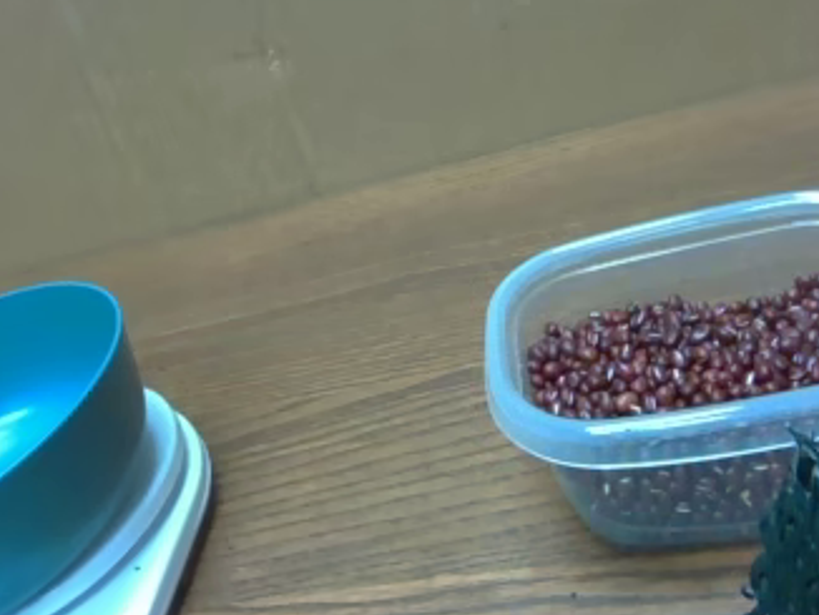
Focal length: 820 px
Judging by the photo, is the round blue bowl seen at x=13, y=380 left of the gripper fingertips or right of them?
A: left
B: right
A: left
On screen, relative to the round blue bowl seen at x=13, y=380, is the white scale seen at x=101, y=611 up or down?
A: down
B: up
A: down
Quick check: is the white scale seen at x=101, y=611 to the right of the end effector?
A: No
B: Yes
A: No
